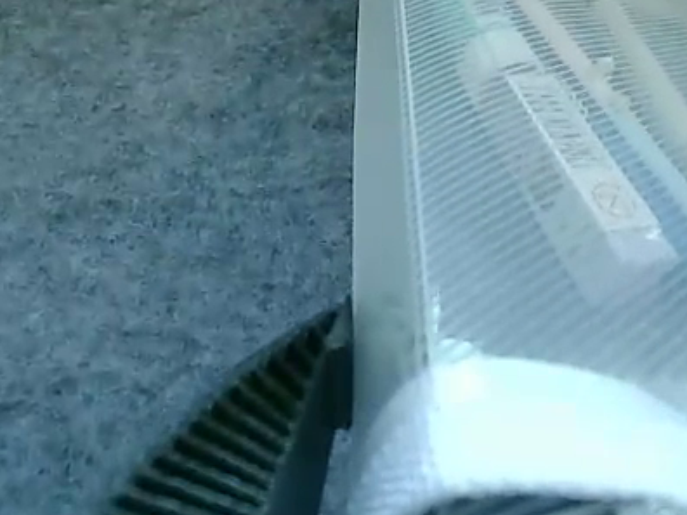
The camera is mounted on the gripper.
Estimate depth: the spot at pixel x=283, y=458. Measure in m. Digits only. 0.10
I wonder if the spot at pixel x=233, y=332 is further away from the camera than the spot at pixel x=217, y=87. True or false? False
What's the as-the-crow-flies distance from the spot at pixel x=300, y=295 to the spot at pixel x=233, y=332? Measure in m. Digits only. 0.02
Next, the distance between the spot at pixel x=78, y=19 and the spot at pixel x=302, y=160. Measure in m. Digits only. 0.10
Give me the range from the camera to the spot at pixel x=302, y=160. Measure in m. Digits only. 0.23
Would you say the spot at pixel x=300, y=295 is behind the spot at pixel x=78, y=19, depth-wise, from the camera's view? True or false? False
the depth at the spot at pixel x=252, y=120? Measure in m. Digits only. 0.24
